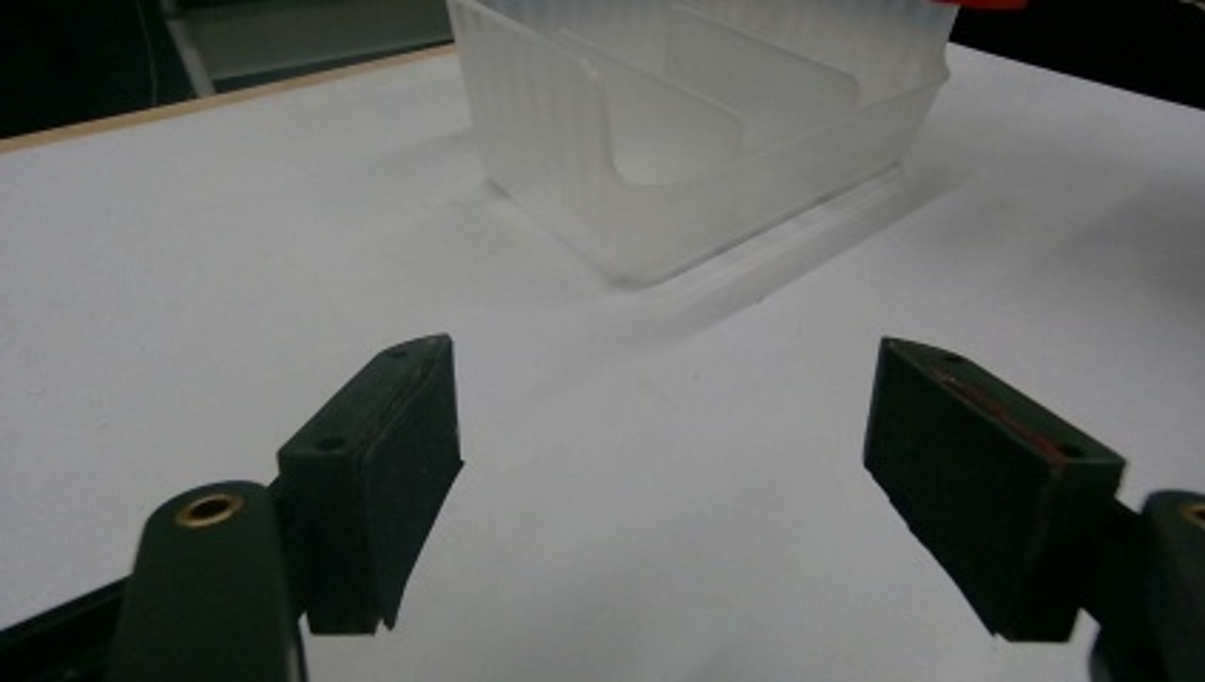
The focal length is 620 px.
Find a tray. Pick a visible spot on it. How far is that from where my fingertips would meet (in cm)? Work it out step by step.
Where the fingertips would meet: pixel (655, 382), depth ~ 11.4 cm
Tray: pixel (683, 146), depth ~ 27.0 cm
Ahead = object depth - fingertip depth = 27.0 - 11.4 = 15.6 cm
Right of the fingertips ~ 2.6 cm
Down from the fingertips ~ -9.3 cm
Total distance = sqrt(ahead**2 + right**2 + down**2) = sqrt(15.6**2 + 2.6**2 + (-9.3)**2) = 18.3 cm
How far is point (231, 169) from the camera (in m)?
0.32
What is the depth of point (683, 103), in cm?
25.8
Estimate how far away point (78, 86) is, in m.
1.36
